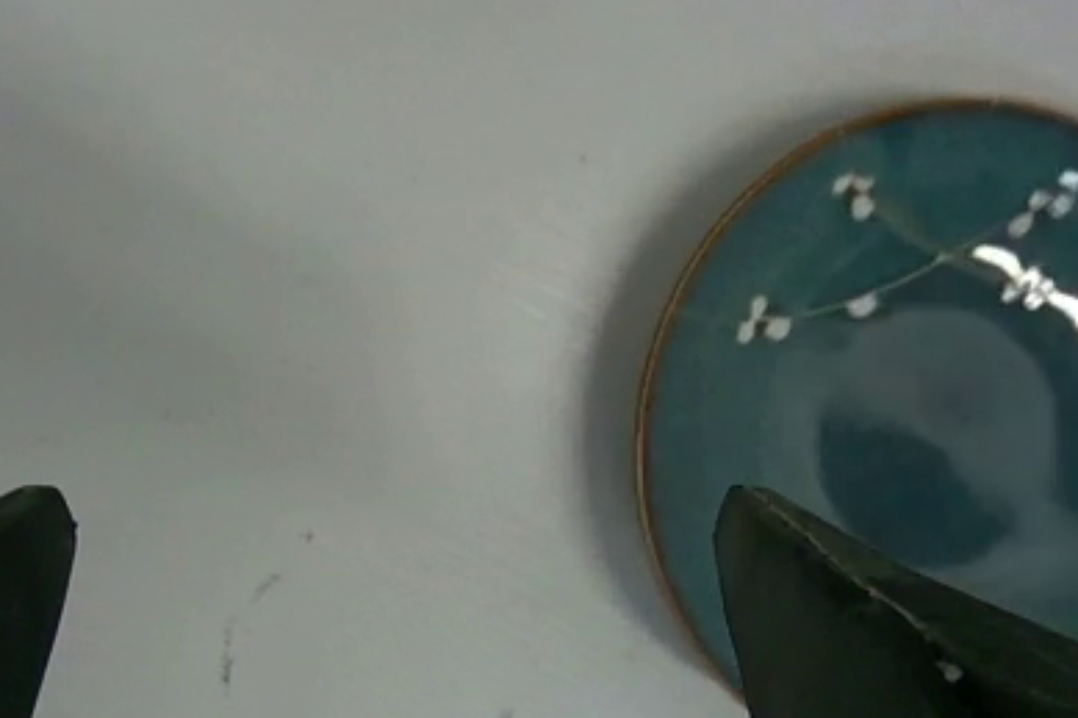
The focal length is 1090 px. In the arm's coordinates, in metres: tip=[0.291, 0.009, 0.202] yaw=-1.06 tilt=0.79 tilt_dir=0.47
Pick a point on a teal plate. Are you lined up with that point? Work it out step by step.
Teal plate: pixel (949, 392)
Going straight down, the gripper lands at: (387, 383)
Offset right in the picture ~ 0.177 m
Offset up in the picture ~ -0.003 m
Picture right, in the arm's axes = (cos(yaw), sin(yaw)) = (cos(-1.06), sin(-1.06)) = (0.489, -0.872)
Picture up, in the arm's axes = (-sin(yaw), cos(yaw)) = (0.872, 0.489)
Move = offset right * picture right + offset up * picture up = 0.177 * (0.489, -0.872) + (-0.003) * (0.872, 0.489) = (0.084, -0.156) m
New position = tip + move = (0.291, 0.009) + (0.084, -0.156) = (0.375, -0.147) m
Length of the move = sqrt(0.084**2 + (-0.156)**2) = 0.177 m
Lined up (within 0.02 m)? 0.177 >= 0.02, so no
